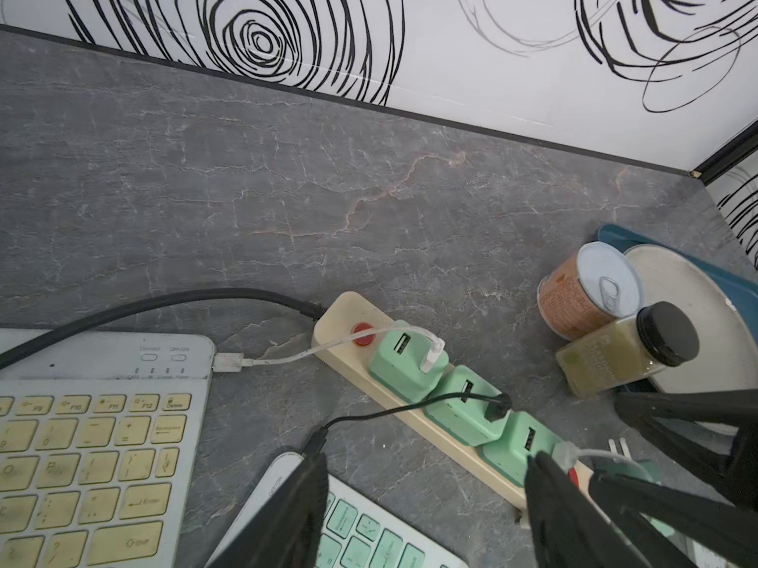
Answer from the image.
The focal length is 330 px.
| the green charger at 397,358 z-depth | 18.9 centimeters |
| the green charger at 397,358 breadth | 3.9 centimeters |
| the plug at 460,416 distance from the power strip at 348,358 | 8.6 centimeters |
